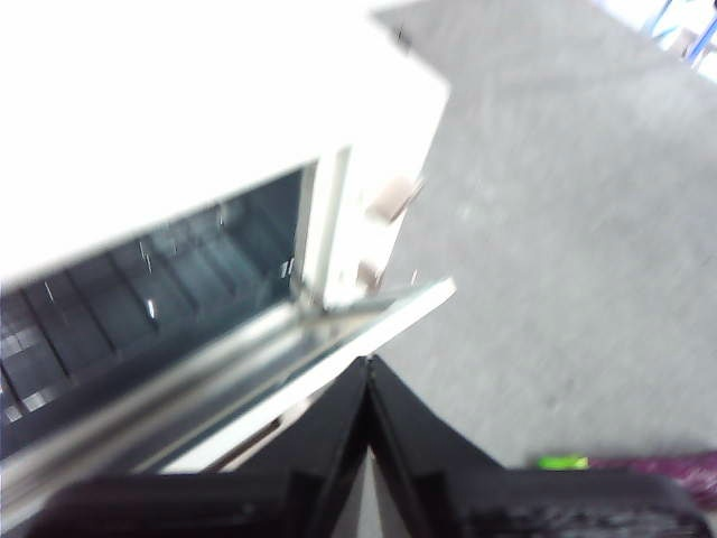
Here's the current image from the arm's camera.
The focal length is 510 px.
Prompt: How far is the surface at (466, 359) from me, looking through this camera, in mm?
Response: 418

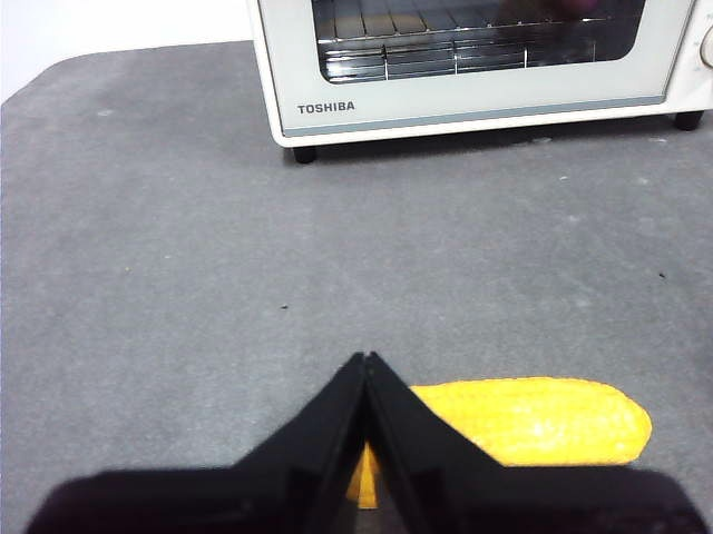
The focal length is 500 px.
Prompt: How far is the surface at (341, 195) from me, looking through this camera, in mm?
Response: 388

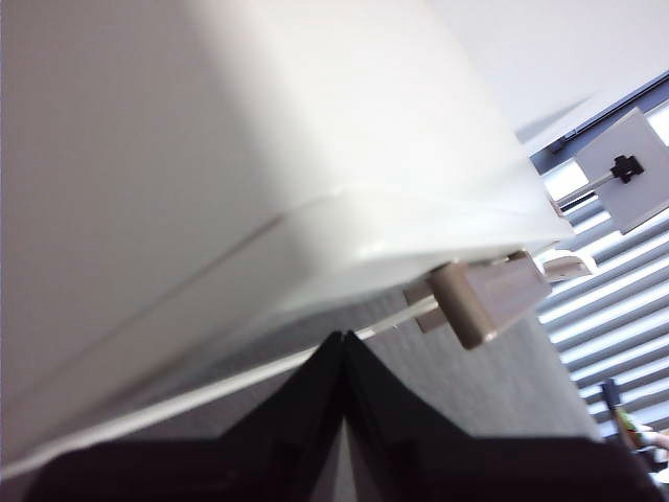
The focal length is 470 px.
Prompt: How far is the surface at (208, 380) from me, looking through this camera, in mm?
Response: 208

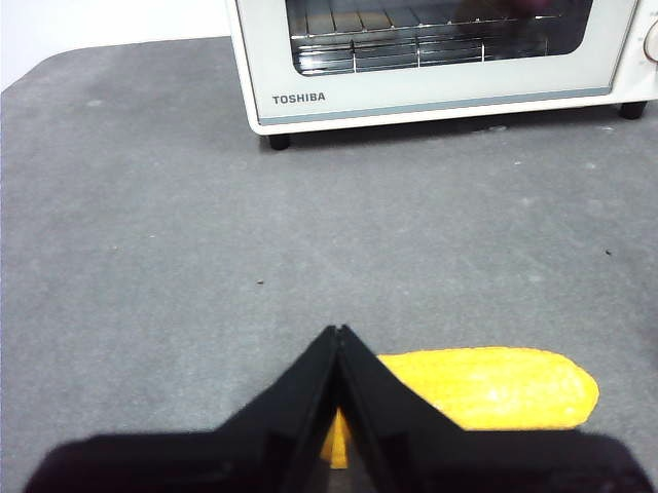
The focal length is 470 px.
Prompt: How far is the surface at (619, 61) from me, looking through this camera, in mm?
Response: 370

